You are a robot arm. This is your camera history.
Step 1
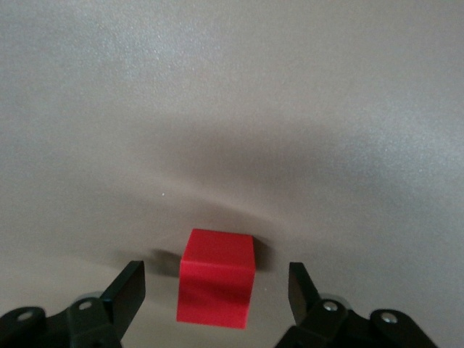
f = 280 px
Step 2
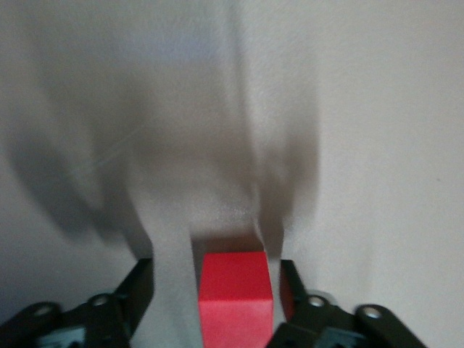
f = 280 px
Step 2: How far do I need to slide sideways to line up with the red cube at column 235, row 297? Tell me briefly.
Just about 0.011 m to the right.
